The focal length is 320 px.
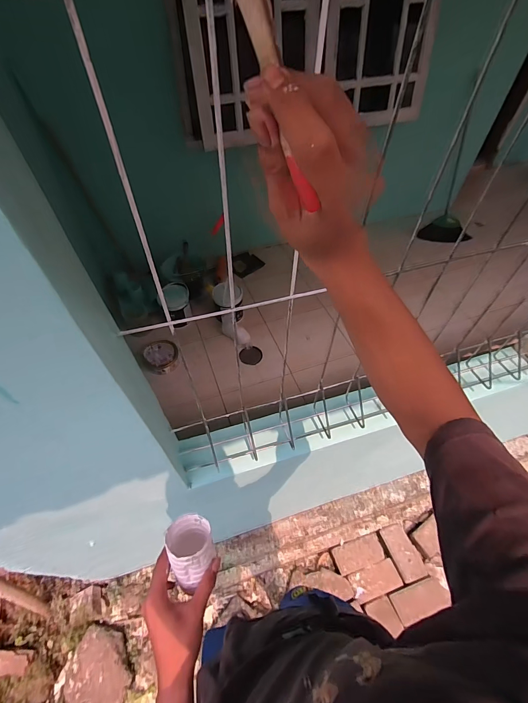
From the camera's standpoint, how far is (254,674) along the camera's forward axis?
0.391 meters

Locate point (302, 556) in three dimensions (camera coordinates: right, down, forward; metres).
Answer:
(0.166, 0.918, 1.441)

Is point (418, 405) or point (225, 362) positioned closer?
point (418, 405)

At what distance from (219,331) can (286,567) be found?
4.271 feet

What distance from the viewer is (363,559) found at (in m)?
1.415

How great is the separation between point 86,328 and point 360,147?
12.37 inches

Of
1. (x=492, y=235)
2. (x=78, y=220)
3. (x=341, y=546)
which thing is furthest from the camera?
(x=78, y=220)

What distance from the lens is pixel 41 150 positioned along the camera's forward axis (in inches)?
61.66

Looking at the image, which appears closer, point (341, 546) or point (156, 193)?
point (341, 546)

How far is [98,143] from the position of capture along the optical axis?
170.3 cm

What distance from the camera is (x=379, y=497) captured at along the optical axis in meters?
1.594

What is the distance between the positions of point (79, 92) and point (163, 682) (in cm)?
211.7

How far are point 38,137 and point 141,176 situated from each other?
19.25 inches

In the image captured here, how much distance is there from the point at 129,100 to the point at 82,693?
248.7 centimetres

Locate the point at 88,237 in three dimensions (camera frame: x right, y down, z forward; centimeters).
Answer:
(-107.0, -68.6, 192.0)

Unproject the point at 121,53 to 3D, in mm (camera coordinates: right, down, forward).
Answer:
(-631, -1304, 1411)

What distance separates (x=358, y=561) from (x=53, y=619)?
1283 mm

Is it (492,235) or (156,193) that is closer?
(492,235)

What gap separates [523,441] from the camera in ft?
6.030

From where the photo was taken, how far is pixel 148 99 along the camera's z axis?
5.183 ft

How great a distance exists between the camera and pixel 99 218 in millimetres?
1923

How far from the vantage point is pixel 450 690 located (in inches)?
8.06

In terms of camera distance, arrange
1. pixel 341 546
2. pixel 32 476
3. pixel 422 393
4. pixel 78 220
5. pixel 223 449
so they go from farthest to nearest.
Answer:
1. pixel 78 220
2. pixel 341 546
3. pixel 223 449
4. pixel 32 476
5. pixel 422 393
